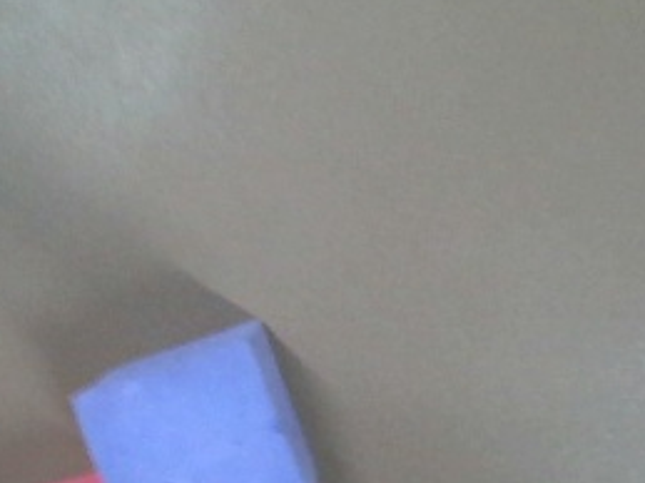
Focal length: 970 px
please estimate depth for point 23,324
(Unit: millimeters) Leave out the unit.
348
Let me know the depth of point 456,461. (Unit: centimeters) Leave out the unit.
35
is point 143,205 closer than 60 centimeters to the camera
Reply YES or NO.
YES.
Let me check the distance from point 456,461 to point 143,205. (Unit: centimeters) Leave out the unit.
15
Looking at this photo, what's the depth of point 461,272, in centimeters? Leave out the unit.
35
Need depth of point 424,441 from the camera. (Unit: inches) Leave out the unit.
14
